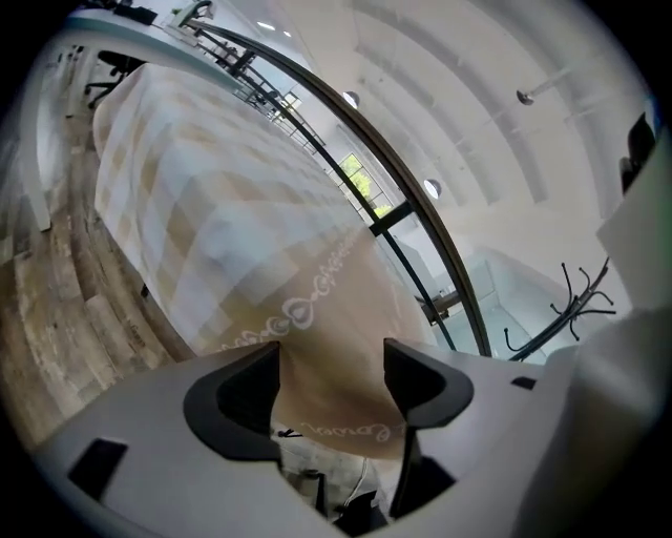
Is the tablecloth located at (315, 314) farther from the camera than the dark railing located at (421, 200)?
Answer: No.
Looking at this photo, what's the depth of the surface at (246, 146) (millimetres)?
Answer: 142 millimetres.
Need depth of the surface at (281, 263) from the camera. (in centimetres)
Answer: 9.3 centimetres.
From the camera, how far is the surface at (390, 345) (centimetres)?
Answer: 7.8 centimetres.
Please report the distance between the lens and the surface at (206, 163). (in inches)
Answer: 3.1 inches.
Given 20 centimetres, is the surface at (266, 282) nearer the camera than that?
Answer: Yes.
